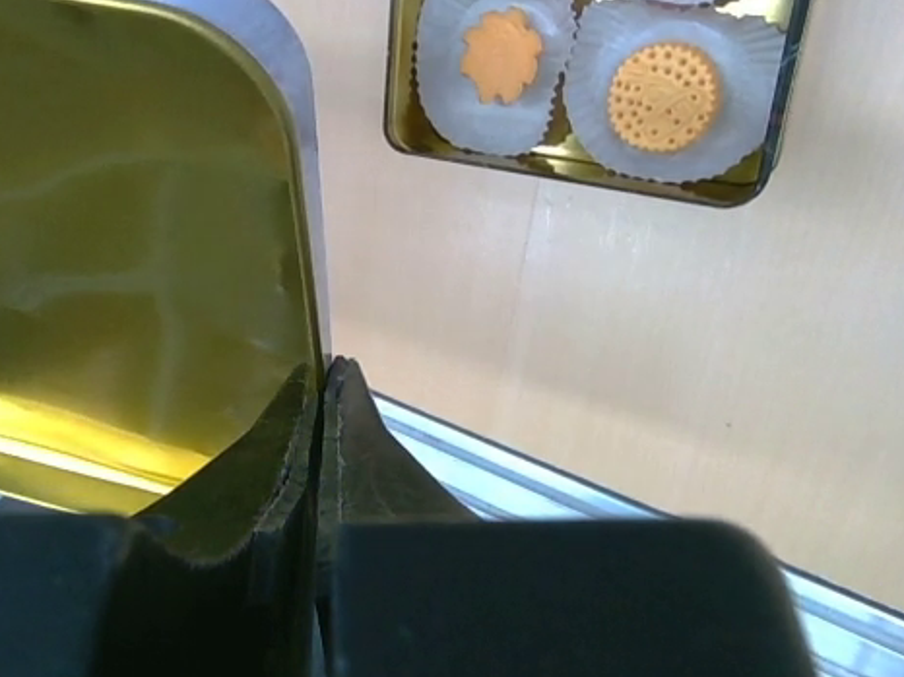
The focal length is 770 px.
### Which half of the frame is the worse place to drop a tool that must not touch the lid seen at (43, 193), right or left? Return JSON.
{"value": "left"}

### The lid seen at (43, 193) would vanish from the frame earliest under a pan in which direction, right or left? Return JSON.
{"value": "right"}

